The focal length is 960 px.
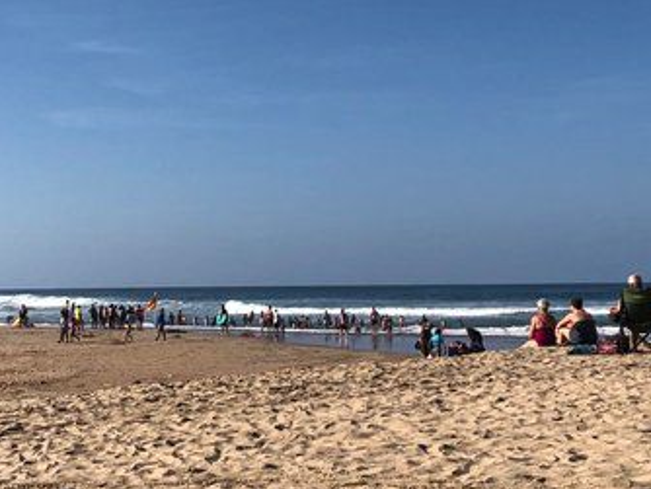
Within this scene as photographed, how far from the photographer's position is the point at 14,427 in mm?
11104

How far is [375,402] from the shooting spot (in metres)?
12.4

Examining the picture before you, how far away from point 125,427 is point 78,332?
29.2m

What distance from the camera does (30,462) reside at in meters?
9.12

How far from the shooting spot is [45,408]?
12715 mm

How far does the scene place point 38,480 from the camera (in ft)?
27.3

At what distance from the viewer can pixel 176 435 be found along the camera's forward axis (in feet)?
34.5

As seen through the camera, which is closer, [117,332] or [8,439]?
[8,439]

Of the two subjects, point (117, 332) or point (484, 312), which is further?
point (484, 312)

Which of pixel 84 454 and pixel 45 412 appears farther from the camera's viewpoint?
pixel 45 412

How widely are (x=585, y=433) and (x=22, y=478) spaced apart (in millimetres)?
5456

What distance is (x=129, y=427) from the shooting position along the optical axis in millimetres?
11115

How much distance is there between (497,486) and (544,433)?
7.69ft

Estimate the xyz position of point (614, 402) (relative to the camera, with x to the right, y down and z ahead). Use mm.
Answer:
(3277, 1844, 11939)

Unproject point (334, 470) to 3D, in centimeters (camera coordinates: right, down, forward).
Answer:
(5, 200, 861)

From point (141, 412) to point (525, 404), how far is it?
472 centimetres

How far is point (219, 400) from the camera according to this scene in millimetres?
13211

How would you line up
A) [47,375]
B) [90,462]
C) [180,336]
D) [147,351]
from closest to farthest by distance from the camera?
[90,462] < [47,375] < [147,351] < [180,336]

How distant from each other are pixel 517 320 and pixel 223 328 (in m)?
22.9

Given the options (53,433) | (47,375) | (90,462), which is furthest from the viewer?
(47,375)

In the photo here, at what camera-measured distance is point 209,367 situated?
2669cm

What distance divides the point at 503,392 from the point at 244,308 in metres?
62.5

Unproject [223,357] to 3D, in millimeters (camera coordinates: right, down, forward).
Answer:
(-3264, 3595, 30159)
